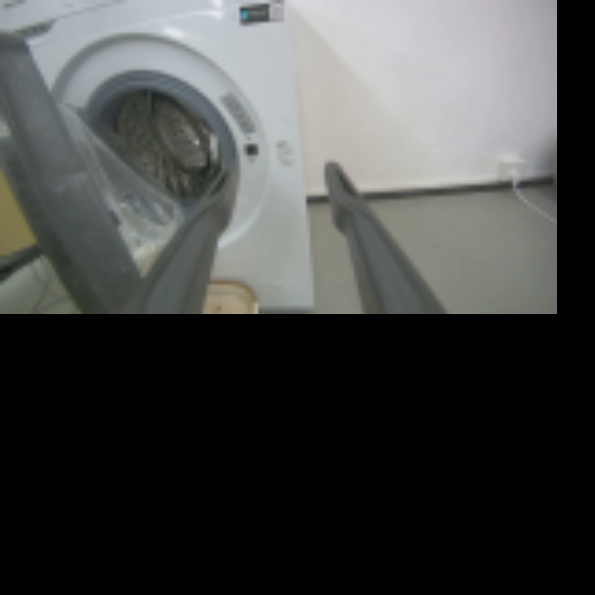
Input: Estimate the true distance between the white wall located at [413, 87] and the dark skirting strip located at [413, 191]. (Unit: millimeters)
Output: 466 millimeters
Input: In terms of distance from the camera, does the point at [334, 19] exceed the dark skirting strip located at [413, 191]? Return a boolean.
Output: false
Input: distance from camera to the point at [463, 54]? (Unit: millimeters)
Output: 742 millimeters
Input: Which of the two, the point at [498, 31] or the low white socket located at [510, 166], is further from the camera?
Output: the low white socket located at [510, 166]
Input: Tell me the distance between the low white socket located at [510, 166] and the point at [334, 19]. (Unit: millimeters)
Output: 962 millimeters
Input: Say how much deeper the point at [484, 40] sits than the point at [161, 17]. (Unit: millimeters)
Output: 373 millimeters
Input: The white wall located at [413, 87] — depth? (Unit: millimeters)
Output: 799 millimeters
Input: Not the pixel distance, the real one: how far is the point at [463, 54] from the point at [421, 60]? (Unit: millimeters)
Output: 153 millimeters
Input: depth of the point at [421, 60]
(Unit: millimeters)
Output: 761 millimeters
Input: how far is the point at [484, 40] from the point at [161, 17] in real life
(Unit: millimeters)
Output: 1025 millimeters
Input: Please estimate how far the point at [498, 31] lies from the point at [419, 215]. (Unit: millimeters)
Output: 734 millimeters
